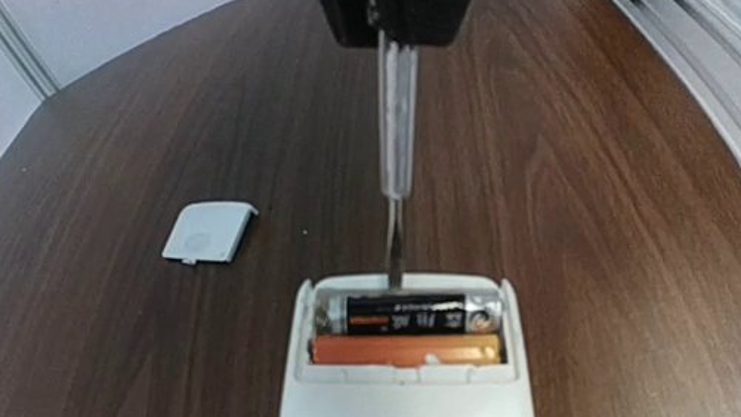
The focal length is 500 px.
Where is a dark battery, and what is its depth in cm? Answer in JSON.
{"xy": [342, 312], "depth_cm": 12.0}
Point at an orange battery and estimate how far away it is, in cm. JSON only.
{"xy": [401, 351], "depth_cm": 11.1}
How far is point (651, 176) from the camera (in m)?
0.185
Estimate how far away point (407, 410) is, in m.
0.098
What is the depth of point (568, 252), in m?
0.176
